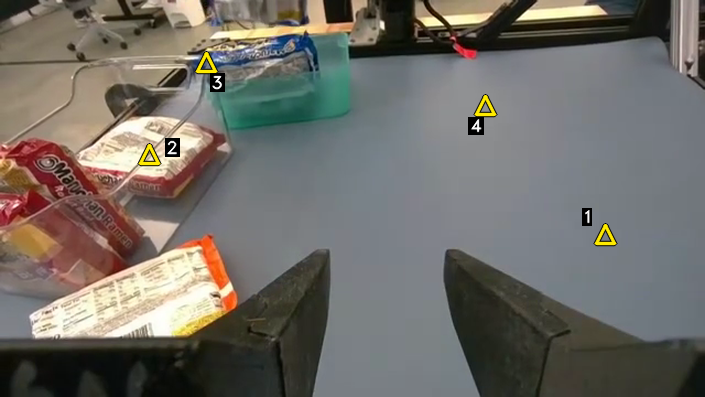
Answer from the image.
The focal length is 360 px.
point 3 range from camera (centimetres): 40.2
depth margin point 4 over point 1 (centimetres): 15.6
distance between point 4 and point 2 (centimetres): 37.3
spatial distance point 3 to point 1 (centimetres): 43.0
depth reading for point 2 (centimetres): 29.3
